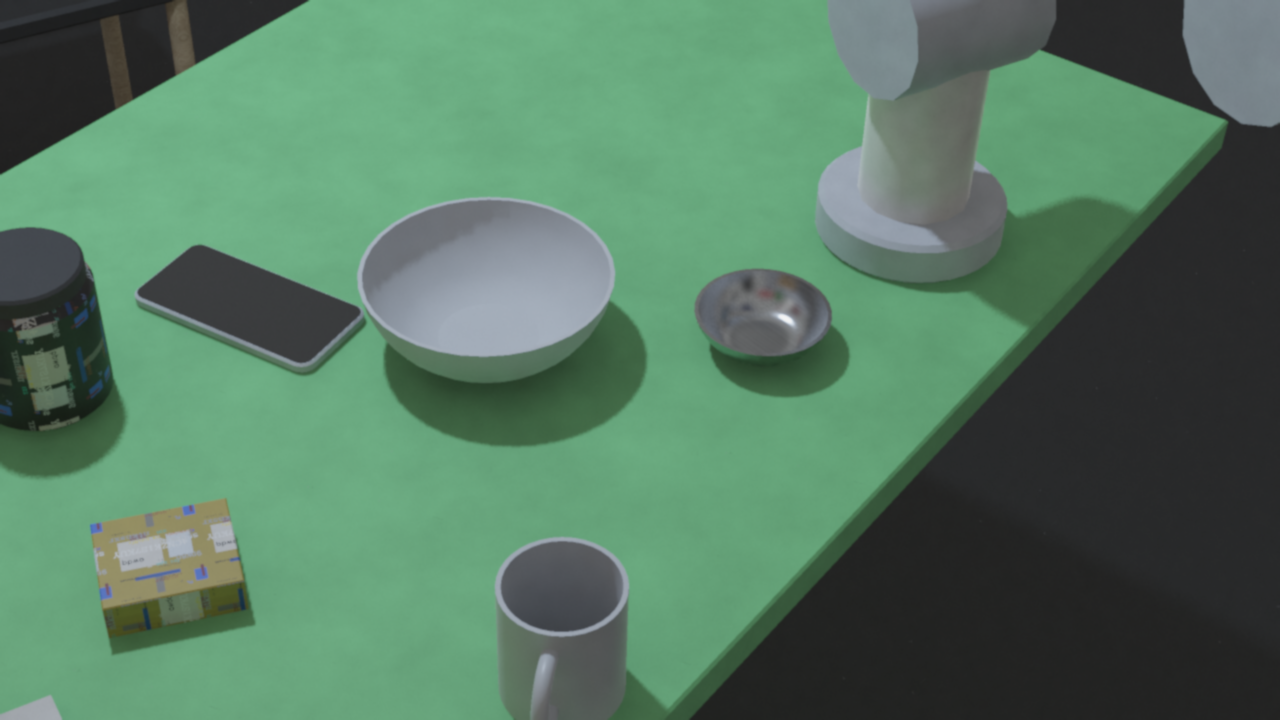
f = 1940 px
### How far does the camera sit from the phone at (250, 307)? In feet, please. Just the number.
4.5

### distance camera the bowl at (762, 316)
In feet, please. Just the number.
4.6

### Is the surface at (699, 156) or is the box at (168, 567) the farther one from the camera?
surface at (699, 156)

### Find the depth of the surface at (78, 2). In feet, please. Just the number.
8.2

